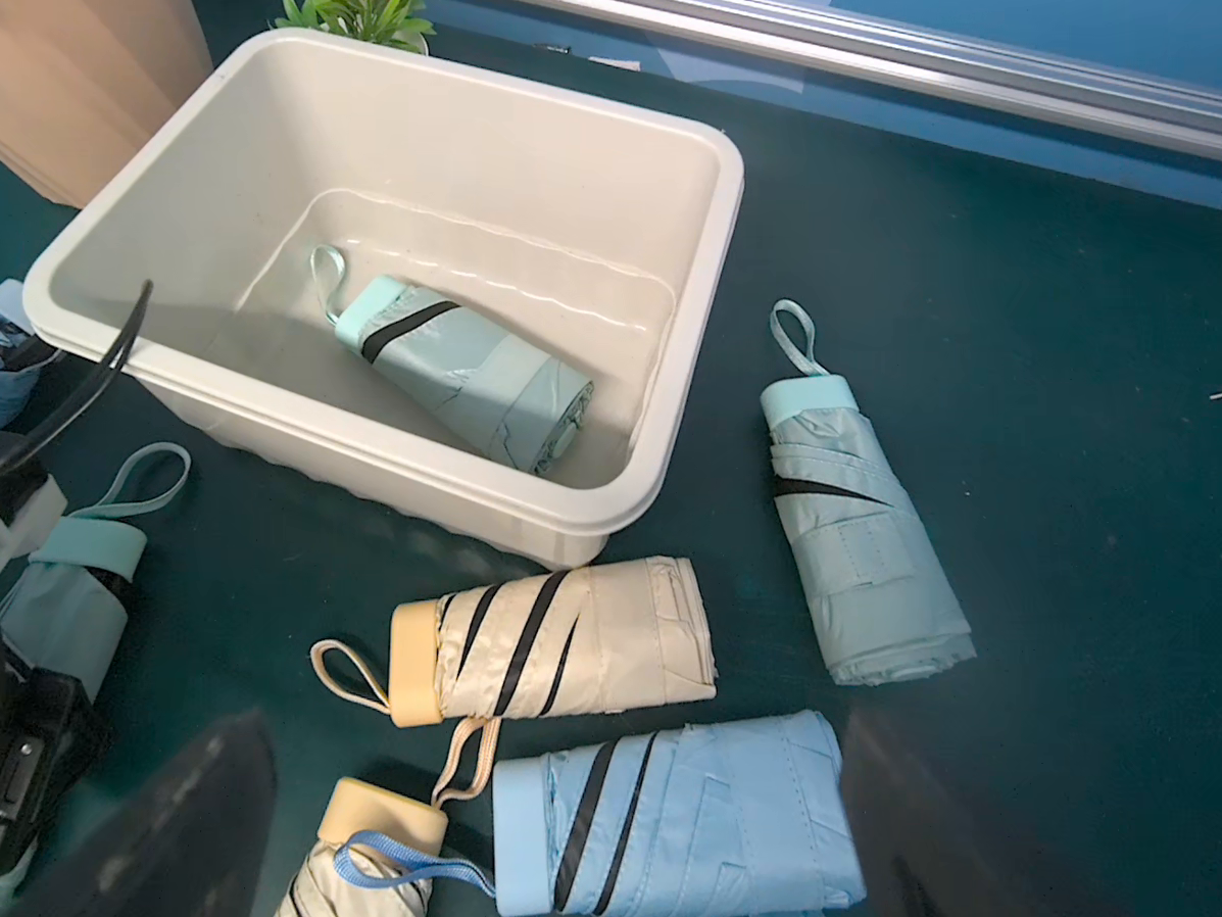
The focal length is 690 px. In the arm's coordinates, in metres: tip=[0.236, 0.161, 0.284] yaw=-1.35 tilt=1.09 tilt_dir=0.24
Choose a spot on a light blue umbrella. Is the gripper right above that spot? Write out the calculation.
Light blue umbrella: pixel (682, 814)
Going straight down, the gripper lands at: (559, 871)
Offset right in the image ≈ 0.055 m
Offset up in the image ≈ 0.020 m
Image right, in the arm's axes = (cos(yaw), sin(yaw)) = (cos(-1.35), sin(-1.35)) = (0.219, -0.976)
Image up, in the arm's axes = (-sin(yaw), cos(yaw)) = (0.976, 0.219)
Move = offset right × image right + offset up × image up = 0.055 × (0.219, -0.976) + 0.020 × (0.976, 0.219) = (0.032, -0.049) m
Goal = tip + move = (0.236, 0.161) + (0.032, -0.049) = (0.268, 0.112) m
Length of the move = √(0.032² + (-0.049)²) = 0.059 m
Lined up (within 0.02 m)? 0.059 ≥ 0.02, so no
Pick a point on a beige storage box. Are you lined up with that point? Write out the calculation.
Beige storage box: pixel (723, 222)
Going straight down, the gripper lands at: (559, 871)
Offset right in the image ≈ 0.082 m
Offset up in the image ≈ 0.246 m
Image right, in the arm's axes = (cos(yaw), sin(yaw)) = (cos(-1.35), sin(-1.35)) = (0.219, -0.976)
Image up, in the arm's axes = (-sin(yaw), cos(yaw)) = (0.976, 0.219)
Move = offset right × image right + offset up × image up = 0.082 × (0.219, -0.976) + 0.246 × (0.976, 0.219) = (0.258, -0.026) m
Goal = tip + move = (0.236, 0.161) + (0.258, -0.026) = (0.494, 0.135) m
Length of the move = √(0.258² + (-0.026)²) = 0.259 m
Lined up (within 0.02 m)? 0.259 ≥ 0.02, so no
